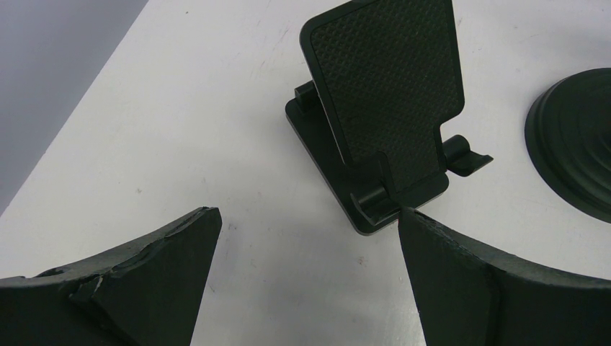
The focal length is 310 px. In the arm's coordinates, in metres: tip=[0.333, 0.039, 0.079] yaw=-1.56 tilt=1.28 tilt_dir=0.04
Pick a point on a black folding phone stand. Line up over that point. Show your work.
Black folding phone stand: pixel (367, 113)
Spot straight below the gripper: (315, 243)
Offset right in the image ≈ 0.029 m
Offset up in the image ≈ 0.044 m
Image right, in the arm's axes = (cos(yaw), sin(yaw)) = (cos(-1.56), sin(-1.56)) = (0.011, -1.000)
Image up, in the arm's axes = (-sin(yaw), cos(yaw)) = (1.000, 0.011)
Move = offset right × image right + offset up × image up = 0.029 × (0.011, -1.000) + 0.044 × (1.000, 0.011) = (0.044, -0.029) m
Target = tip + move = (0.333, 0.039) + (0.044, -0.029) = (0.377, 0.010) m
Distance to move = √(0.044² + (-0.029)²) = 0.053 m
Already lined up (within 0.02 m)? 0.053 ≥ 0.02, so no
